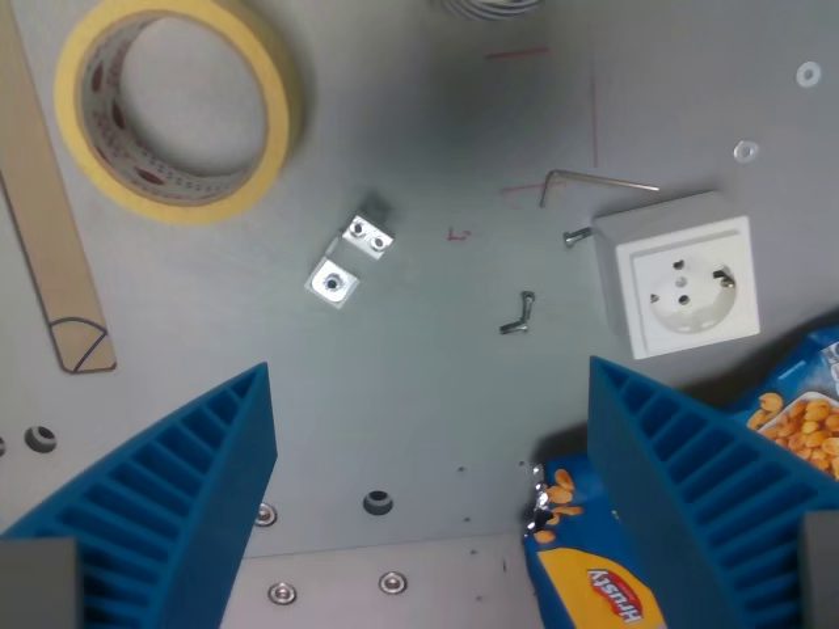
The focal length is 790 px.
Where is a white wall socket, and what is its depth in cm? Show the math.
Position in the image: (677, 267)
Endpoints: (604, 290), (751, 259)
Apparent size = √((751 − 604)² + (290 − 259)²) = 150 px
Actual size ≈ 7.1 cm
Depth = focal length × actual size ÷ apparent size = 790 × 7.1 ÷ 150 = 37.4 cm
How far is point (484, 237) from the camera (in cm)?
41.5
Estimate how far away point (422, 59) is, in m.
0.379
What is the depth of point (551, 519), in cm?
44.3
